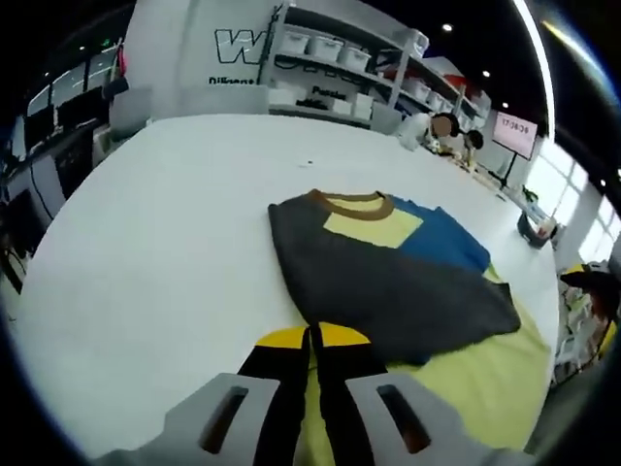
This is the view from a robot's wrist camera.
Which one is farther, camera-wise: the bench seen at [155, 223] or point [189, 134]? Point [189, 134]
Can you tell how far the garment seen at [388, 272] is from the camera? (in centimeters) 18.5 cm
Could you check if point [461, 227] is closer to the camera than 60 cm? Write 1 for yes and 0 for no. 1
What's the camera depth reading for point [332, 287]? (in centimeters) 15.8 cm
Can you tell how far point [363, 137] is from the camera? (in centimeters) 78.7 cm
Checking: how far is point [423, 190] from my camera right now? (in centimeters) 43.6 cm
What's the depth of point [377, 69] in this frame? (in centimeters) 216.5 cm
